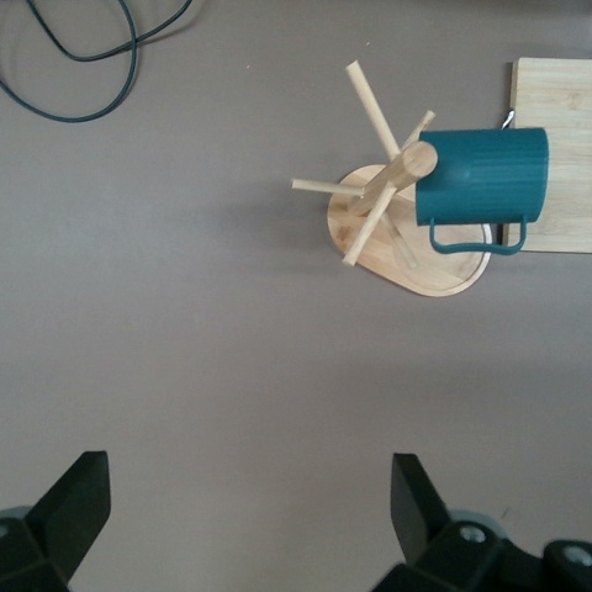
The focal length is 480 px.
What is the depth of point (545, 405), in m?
0.641
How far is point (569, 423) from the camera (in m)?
0.643
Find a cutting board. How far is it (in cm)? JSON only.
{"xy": [554, 91], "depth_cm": 59.5}
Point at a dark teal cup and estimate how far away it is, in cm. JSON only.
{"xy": [489, 179], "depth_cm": 37.3}
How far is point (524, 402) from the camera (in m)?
0.641
